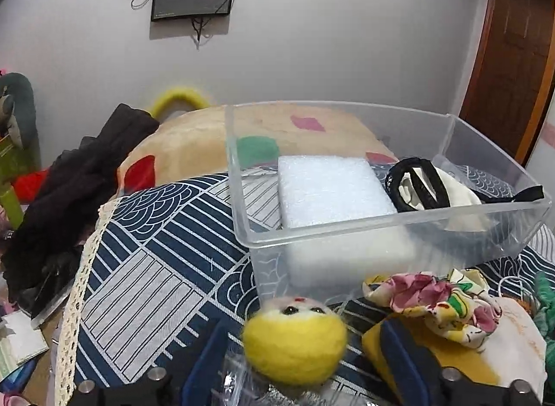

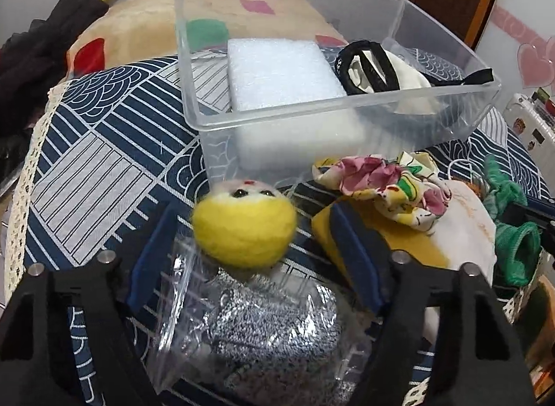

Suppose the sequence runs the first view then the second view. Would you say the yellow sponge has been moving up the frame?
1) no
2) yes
2
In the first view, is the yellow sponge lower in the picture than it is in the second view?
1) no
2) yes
2
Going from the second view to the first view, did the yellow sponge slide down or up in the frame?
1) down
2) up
1
